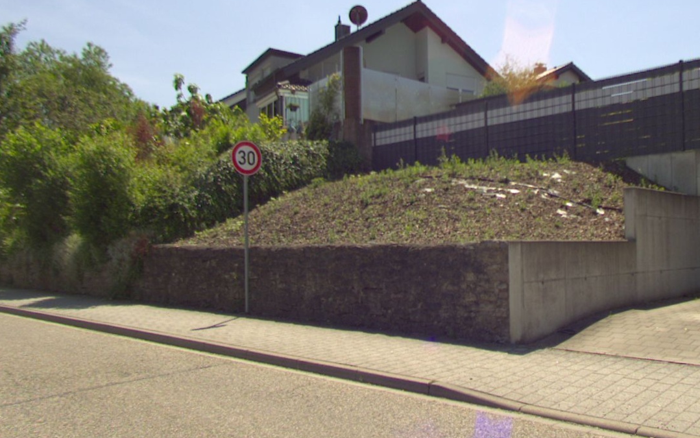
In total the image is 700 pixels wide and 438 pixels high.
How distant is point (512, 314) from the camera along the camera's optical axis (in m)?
7.68

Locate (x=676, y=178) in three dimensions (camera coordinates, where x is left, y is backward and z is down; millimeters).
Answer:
(-6679, -12549, -826)

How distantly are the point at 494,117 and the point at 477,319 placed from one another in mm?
9107

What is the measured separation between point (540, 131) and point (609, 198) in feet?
13.8

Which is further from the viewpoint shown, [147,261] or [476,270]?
[147,261]

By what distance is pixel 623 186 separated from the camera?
476 inches

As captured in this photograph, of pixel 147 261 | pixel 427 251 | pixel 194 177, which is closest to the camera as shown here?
pixel 427 251

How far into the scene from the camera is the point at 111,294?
15.6 meters

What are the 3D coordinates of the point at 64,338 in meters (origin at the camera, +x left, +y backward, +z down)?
(4.34, -10.59, 1.80)

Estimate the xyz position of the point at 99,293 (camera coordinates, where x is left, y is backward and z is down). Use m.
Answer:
(6.03, -16.67, 1.78)

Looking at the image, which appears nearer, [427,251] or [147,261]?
[427,251]

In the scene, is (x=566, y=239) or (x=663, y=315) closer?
(x=663, y=315)

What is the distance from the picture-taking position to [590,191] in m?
11.7

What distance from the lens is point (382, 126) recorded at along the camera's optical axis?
1941 cm

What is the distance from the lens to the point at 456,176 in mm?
13319

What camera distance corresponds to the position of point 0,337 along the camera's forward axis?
1105 cm

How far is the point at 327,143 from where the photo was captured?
1885 cm

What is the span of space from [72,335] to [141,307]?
10.5 feet

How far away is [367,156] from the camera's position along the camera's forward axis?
19.5 m

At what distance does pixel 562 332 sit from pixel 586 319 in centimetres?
68

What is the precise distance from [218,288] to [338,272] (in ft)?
11.5

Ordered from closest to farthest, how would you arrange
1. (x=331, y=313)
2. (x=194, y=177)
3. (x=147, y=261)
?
(x=331, y=313), (x=147, y=261), (x=194, y=177)

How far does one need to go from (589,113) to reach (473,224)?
222 inches
